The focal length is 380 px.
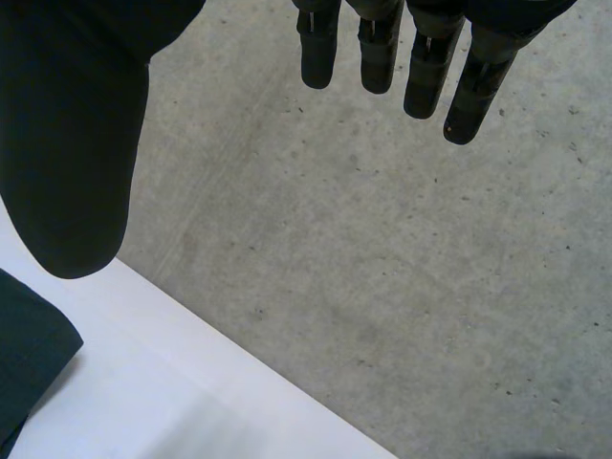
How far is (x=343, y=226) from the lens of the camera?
0.666 meters

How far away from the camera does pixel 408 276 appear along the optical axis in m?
0.653

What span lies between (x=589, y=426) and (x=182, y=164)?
835mm

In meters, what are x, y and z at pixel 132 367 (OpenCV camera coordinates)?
(-0.234, 0.194, 0.514)

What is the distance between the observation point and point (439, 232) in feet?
2.104

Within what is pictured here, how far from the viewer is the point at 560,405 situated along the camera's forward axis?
62.3cm

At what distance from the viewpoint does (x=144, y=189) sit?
0.722 m

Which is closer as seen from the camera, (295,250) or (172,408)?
(172,408)

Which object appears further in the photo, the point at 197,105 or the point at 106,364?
the point at 197,105

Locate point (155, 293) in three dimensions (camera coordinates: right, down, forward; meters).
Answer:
(-0.269, 0.122, 0.686)

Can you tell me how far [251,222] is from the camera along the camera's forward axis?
692 millimetres

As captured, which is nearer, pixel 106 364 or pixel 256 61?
pixel 106 364

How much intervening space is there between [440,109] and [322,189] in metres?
0.239

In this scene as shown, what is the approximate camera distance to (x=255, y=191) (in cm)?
68.8

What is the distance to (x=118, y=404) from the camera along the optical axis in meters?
0.455

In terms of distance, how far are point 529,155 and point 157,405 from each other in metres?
0.671

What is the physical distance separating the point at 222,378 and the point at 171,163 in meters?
0.396

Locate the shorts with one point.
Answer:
(24, 355)
